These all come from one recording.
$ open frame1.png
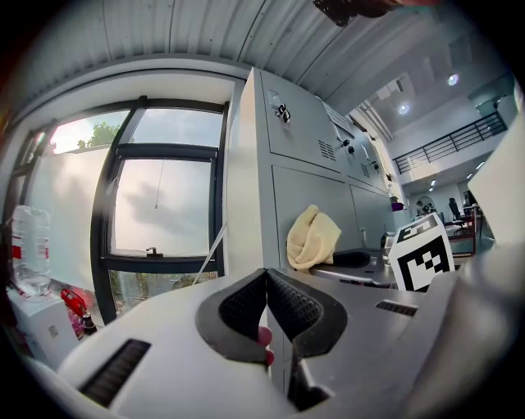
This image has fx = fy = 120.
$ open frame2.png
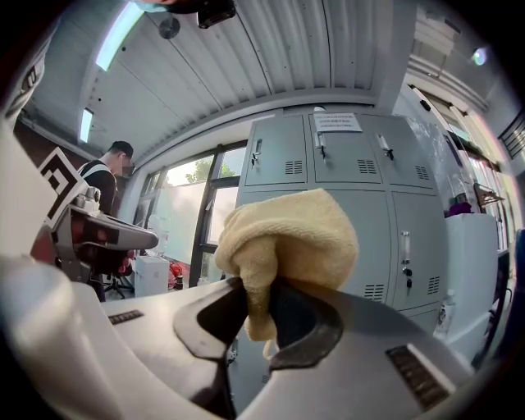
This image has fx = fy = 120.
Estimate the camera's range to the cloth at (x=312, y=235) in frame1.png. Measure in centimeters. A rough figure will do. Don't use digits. eighteen centimetres
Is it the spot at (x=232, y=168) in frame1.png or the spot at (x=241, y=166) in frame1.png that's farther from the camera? the spot at (x=232, y=168) in frame1.png
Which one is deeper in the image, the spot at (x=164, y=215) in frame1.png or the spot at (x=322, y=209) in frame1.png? the spot at (x=164, y=215) in frame1.png
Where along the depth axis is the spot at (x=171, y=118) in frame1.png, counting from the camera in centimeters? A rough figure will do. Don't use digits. eighty-four centimetres
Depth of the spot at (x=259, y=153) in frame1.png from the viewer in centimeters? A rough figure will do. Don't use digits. twenty-three centimetres
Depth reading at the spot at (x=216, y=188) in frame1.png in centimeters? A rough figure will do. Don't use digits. eighty-three centimetres
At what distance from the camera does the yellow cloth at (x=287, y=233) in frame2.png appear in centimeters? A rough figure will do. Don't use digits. eight centimetres
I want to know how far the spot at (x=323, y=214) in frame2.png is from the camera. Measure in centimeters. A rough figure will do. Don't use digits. nine centimetres
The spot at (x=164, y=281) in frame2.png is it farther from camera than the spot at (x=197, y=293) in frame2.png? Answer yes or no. yes
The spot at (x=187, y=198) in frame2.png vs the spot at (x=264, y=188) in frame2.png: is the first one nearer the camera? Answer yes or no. no
